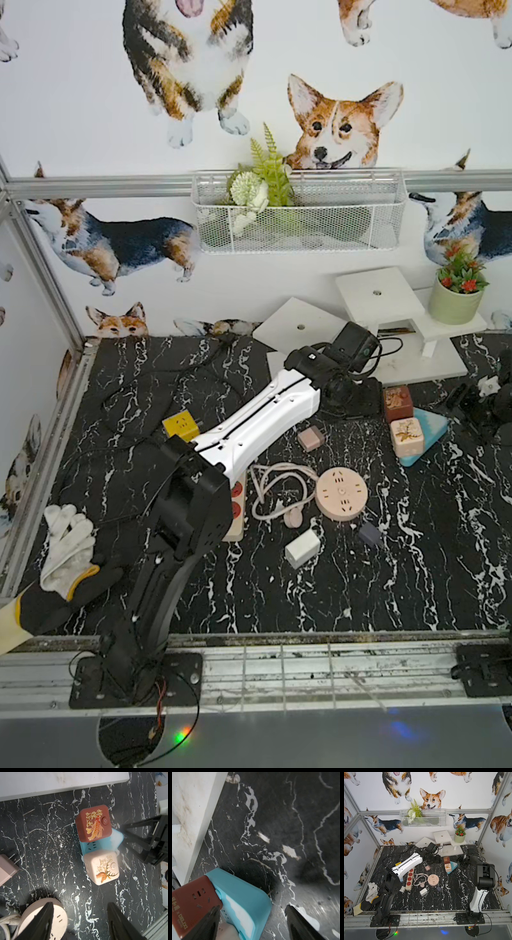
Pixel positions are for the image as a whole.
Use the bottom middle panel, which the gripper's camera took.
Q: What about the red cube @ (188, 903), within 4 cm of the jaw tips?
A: nope
